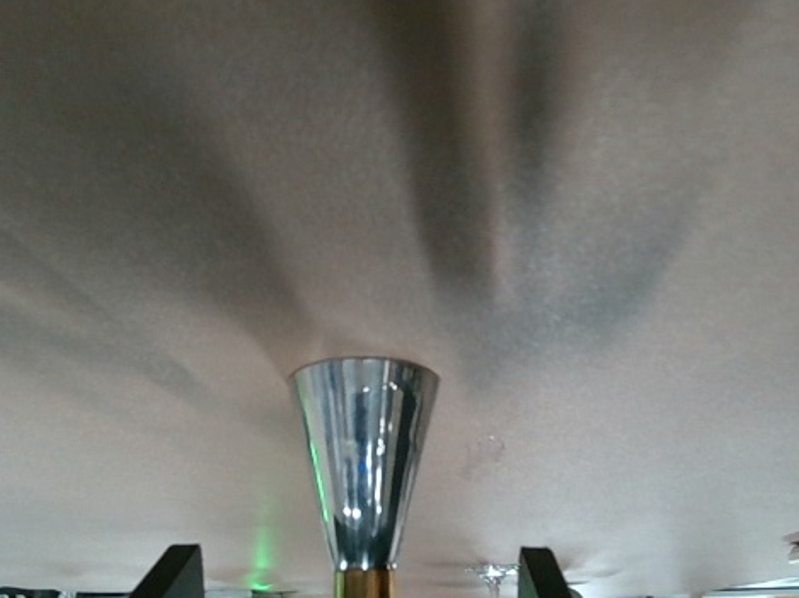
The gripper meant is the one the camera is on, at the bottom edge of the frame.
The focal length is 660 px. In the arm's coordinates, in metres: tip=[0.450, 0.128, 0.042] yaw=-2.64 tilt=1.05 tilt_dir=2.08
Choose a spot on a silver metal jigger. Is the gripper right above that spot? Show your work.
Silver metal jigger: at (363, 457)
Spot straight below the gripper: (356, 399)
Gap right in the picture ~ 0.002 m
Gap up in the picture ~ 0.015 m (measured parallel to the ground, though from here the point appears below the landing spot)
Picture right, in the arm's axes = (cos(yaw), sin(yaw)) = (cos(-2.64), sin(-2.64)) = (-0.877, -0.481)
Picture up, in the arm's axes = (-sin(yaw), cos(yaw)) = (0.481, -0.877)
Move = gap right * picture right + gap up * picture up = 0.002 * (-0.877, -0.481) + 0.015 * (0.481, -0.877) = (0.005, -0.014) m
Target = tip + move = (0.450, 0.128) + (0.005, -0.014) = (0.455, 0.114) m
Length of the move = sqrt(0.005**2 + (-0.014)**2) = 0.015 m
Lined up (within 0.02 m)? 0.015 < 0.02, so yes
